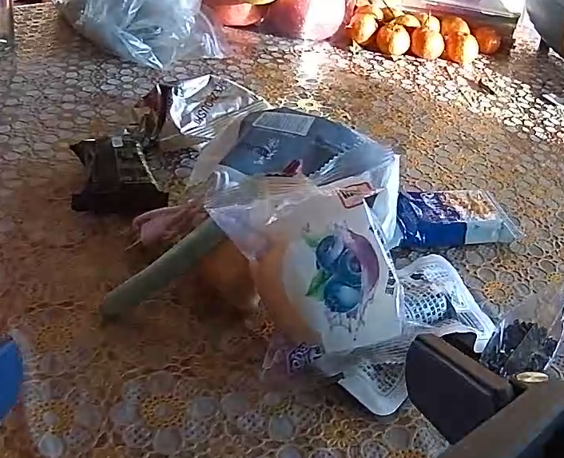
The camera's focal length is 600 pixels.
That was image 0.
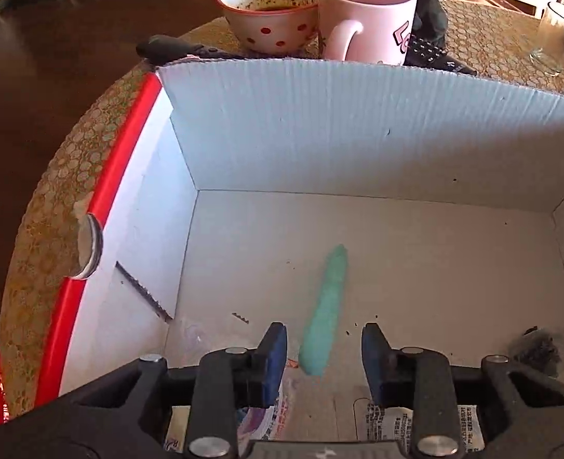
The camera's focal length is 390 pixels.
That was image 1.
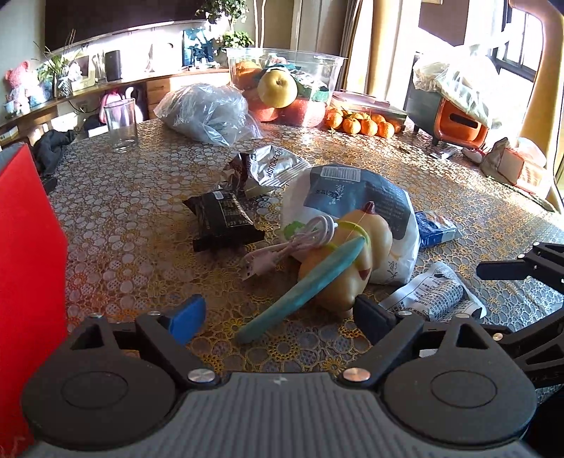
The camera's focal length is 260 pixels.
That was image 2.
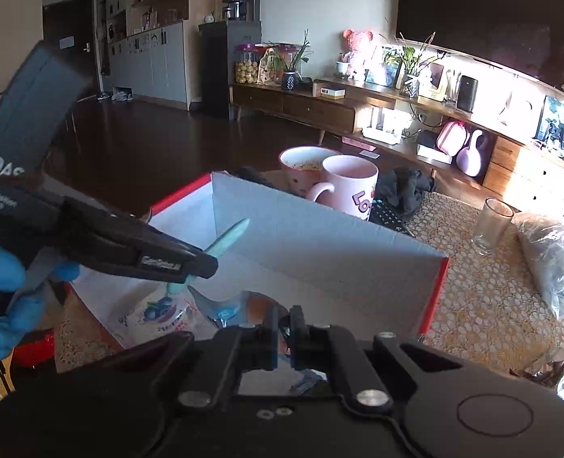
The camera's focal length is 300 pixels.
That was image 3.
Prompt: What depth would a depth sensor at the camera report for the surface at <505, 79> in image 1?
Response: The depth is 34.4 cm.

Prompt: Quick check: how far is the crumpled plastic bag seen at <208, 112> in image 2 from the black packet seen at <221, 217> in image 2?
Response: 21.3 cm

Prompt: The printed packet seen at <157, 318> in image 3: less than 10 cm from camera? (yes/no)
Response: no

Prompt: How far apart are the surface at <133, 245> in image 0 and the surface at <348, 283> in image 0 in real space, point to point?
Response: 13.3 cm or so.

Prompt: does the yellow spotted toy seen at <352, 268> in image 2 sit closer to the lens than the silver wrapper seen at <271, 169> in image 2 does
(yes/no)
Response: yes

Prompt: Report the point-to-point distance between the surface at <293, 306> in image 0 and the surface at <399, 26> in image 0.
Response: About 45.3 cm, straight-line.

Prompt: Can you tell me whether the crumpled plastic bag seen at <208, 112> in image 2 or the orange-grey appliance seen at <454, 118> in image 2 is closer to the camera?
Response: The crumpled plastic bag is closer.

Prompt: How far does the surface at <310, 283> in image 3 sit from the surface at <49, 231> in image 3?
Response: Straight line: 29.1 cm.

